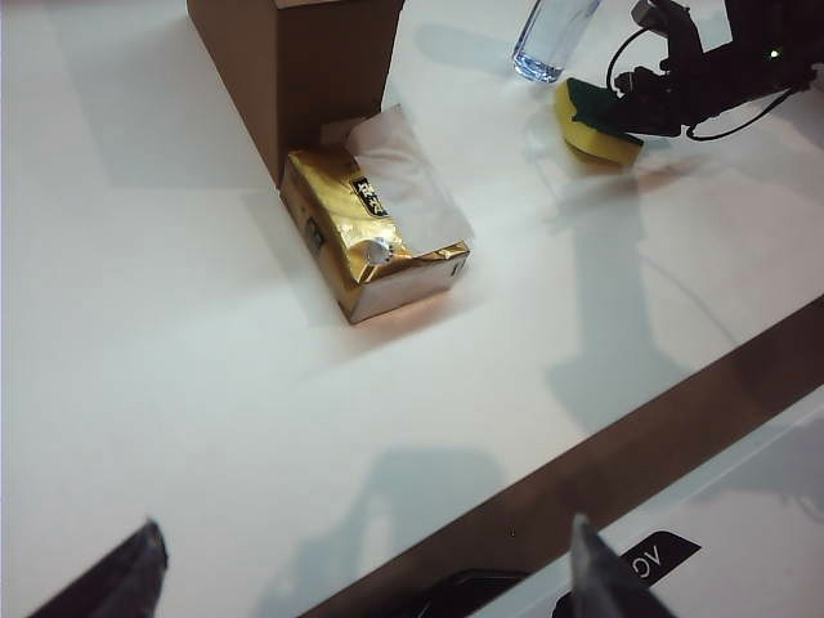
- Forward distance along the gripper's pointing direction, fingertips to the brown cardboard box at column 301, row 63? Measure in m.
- It's 0.375m.
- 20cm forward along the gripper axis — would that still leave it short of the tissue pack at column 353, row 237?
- Yes.
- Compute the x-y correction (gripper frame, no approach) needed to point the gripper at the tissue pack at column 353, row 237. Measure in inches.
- Shift 1.8in left and 3.3in down.
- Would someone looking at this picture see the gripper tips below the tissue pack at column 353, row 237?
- Yes.
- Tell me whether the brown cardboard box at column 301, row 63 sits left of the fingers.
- Yes.
